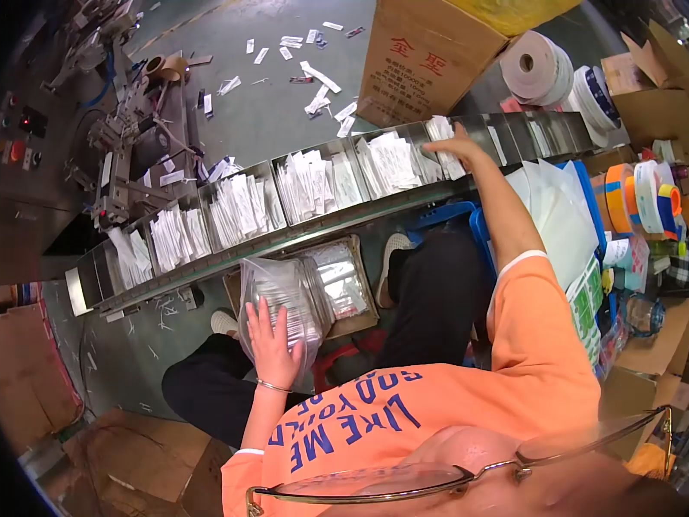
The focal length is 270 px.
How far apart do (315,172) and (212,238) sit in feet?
0.794

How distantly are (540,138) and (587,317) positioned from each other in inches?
20.06

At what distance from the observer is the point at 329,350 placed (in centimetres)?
79.8

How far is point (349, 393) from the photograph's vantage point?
1.085 ft

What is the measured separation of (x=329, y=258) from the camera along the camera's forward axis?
2.573 ft

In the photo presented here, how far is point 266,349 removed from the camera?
1.307 feet

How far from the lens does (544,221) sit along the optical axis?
40.8 centimetres

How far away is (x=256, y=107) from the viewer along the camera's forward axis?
0.808 meters

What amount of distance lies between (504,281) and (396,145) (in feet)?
1.023

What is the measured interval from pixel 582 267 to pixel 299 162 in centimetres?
66.2

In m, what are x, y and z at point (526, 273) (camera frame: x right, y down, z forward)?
(0.220, 0.020, 0.267)

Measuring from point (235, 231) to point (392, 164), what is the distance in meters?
0.313

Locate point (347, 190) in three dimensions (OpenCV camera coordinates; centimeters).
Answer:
(0.6, -13.6, 52.6)

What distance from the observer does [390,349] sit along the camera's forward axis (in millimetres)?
465

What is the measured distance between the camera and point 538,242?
0.937 ft

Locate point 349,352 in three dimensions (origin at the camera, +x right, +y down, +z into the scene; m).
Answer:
(0.013, 0.284, 0.771)

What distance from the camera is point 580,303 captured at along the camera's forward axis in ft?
1.391

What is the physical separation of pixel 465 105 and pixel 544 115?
445mm
